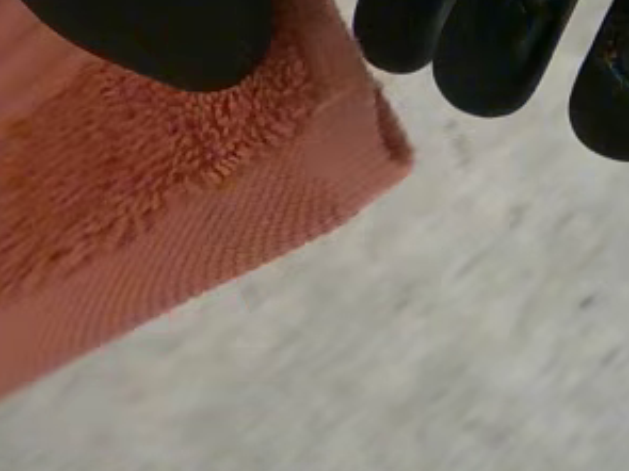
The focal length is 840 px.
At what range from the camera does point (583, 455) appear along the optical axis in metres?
0.692

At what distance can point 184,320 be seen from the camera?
0.585 metres

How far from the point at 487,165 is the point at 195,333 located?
26.7cm

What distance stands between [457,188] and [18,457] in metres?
0.363

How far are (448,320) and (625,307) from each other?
0.572 ft

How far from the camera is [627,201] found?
0.727m

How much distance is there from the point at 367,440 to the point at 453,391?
79 mm

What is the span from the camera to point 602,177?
0.717 meters

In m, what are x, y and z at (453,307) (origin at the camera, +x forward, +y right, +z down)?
(0.659, 0.108, 0.055)

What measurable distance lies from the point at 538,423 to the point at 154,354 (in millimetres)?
310

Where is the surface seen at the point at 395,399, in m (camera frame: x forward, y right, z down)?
(0.637, 0.061, 0.120)

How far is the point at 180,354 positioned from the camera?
1.909 ft

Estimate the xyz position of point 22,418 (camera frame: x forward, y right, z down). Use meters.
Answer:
(0.545, -0.179, 0.111)

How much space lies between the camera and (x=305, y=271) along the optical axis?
61.9 cm

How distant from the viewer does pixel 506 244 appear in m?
0.680

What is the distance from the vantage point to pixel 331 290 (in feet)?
2.047

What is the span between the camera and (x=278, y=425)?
0.602 m
